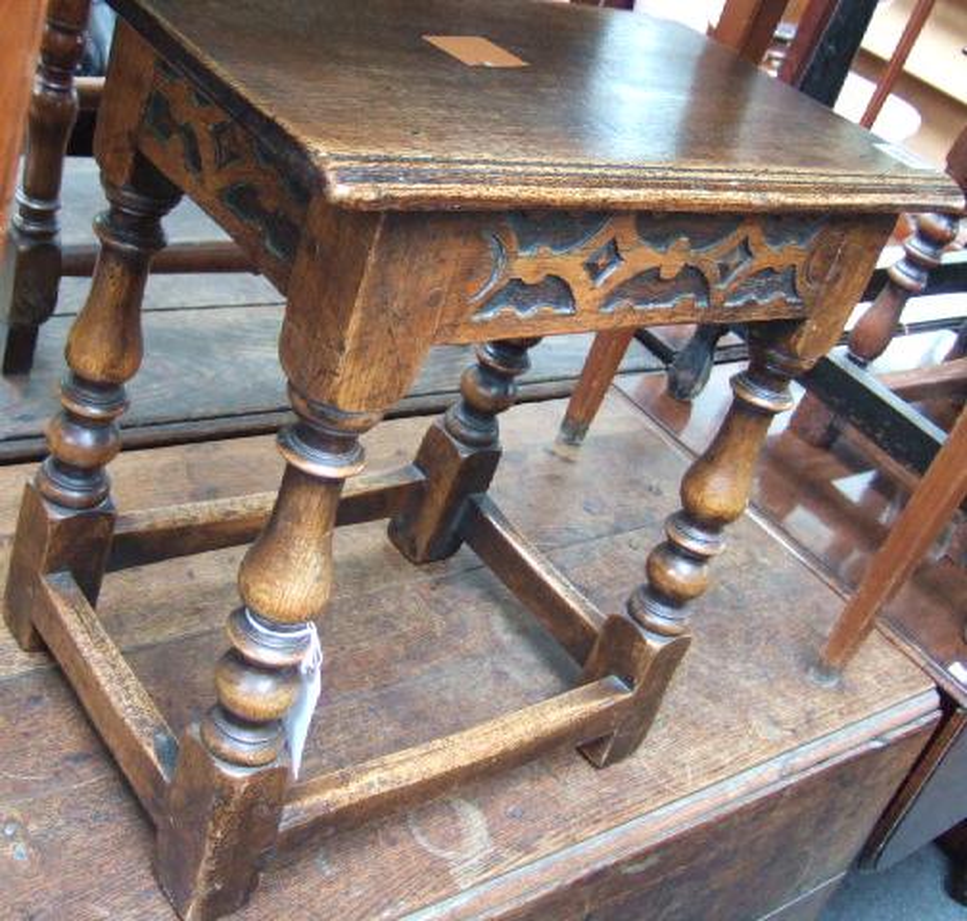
[INFO] camera depth of the paper tag on stool at [304, 701]: 1.08 m
[INFO] measured depth of the turned wooden leg at [685, 553]: 1.25 m
[INFO] viewer distance to the carved edge molding at [655, 265]: 1.06 m
[INFO] camera-to-surface at [20, 292] distance: 1.44 m
[INFO] farther from viewpoint the surface at [171, 438] vs the surface at [227, 71]: the surface at [171, 438]
[INFO] depth at the surface at [215, 779]: 1.04 m
[INFO] true distance the paper tag on stool at [304, 701] to the carved edge molding at [655, 265]: 0.31 m
